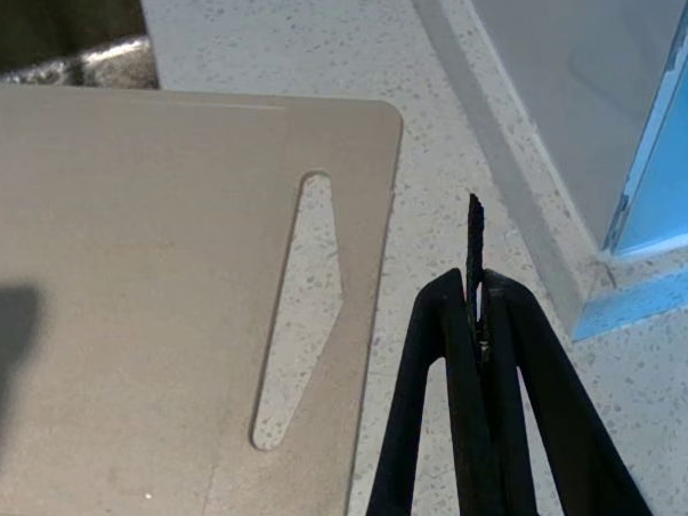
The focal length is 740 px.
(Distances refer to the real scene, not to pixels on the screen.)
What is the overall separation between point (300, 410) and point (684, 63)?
0.216 metres

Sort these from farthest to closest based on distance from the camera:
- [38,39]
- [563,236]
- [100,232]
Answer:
[38,39]
[100,232]
[563,236]

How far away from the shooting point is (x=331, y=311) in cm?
36.6

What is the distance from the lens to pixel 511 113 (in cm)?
36.4

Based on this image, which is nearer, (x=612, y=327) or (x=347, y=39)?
(x=612, y=327)

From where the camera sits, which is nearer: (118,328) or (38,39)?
(118,328)

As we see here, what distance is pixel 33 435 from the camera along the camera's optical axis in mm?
350

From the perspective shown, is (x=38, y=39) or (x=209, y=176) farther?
(x=38, y=39)

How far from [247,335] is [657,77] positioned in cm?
22.0

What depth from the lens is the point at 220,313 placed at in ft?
1.219

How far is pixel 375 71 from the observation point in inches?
17.42

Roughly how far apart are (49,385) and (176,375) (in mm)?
61

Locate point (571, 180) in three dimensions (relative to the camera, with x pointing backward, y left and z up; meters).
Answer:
(-0.327, -0.101, 0.034)

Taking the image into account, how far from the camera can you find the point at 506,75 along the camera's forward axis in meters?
0.373

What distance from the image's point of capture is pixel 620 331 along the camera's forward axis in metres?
0.347

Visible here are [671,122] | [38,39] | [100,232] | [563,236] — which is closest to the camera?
[671,122]

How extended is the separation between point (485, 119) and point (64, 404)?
0.818ft

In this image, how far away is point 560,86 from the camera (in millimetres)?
309

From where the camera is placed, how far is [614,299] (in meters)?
0.322

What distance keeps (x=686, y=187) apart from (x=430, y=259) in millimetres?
132

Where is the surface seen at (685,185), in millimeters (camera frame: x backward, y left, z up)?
(-282, -133, 28)

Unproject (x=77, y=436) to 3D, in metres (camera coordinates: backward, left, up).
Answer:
(-0.347, 0.123, -0.083)

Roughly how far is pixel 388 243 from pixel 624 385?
0.136 metres
